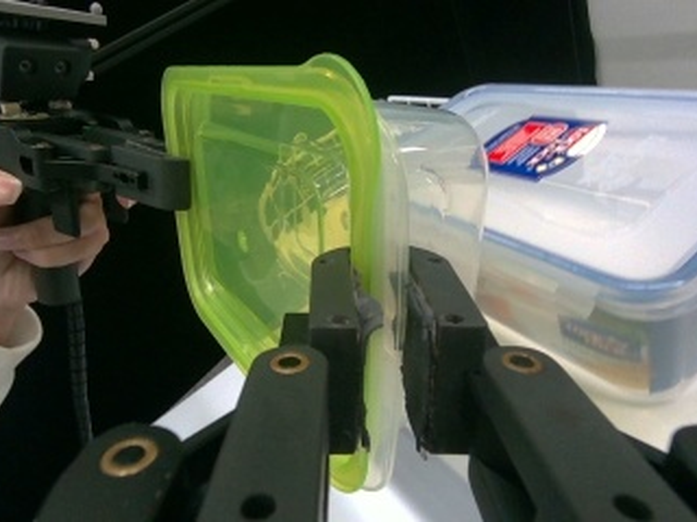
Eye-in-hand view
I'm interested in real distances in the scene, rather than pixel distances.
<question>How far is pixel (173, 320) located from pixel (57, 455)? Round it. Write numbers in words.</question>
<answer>forty-nine centimetres</answer>
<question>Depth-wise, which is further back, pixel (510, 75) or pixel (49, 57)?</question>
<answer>pixel (510, 75)</answer>
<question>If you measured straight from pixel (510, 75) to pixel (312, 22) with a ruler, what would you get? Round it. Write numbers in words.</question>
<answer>sixty-one centimetres</answer>
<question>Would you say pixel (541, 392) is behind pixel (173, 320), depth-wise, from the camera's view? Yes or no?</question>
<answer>no</answer>
